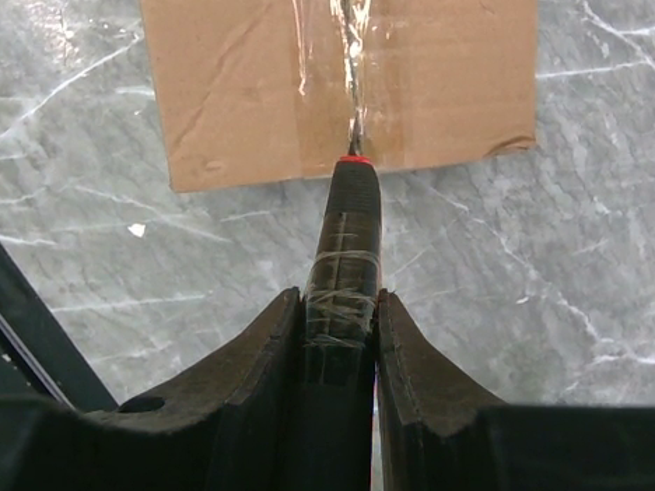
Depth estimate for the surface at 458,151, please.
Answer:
Approximately 24.0 cm
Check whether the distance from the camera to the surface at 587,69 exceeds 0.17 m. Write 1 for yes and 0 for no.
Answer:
1
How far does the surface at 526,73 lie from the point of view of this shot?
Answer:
Approximately 23.4 cm
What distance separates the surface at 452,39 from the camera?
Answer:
Approximately 22.6 cm
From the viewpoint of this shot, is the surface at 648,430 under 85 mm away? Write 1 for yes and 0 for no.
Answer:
1
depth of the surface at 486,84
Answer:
Approximately 23.3 cm
